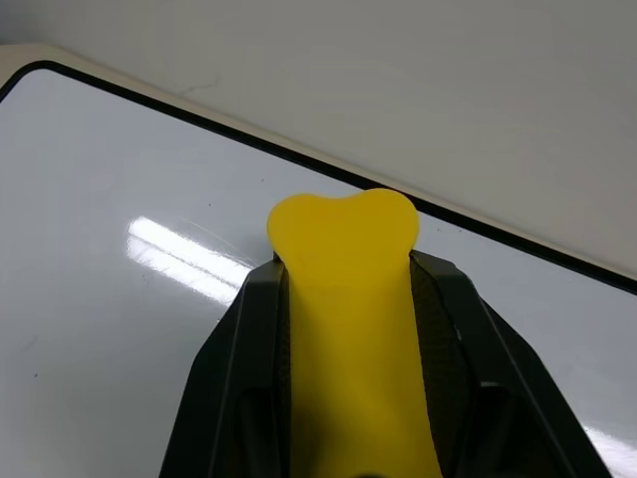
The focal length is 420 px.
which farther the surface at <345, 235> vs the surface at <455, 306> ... surface at <345, 235>
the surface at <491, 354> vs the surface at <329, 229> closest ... surface at <491, 354>
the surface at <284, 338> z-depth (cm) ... 8
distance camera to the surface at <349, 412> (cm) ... 9
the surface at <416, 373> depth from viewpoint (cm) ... 9
